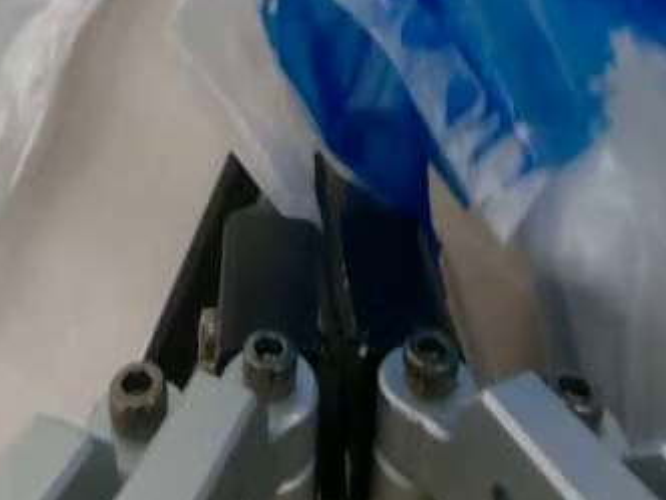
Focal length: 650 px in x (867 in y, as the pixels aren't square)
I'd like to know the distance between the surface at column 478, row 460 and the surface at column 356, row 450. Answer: approximately 24 mm
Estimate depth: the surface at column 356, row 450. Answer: approximately 103 mm
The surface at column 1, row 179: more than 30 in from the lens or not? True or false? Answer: false
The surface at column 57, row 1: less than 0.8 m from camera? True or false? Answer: true
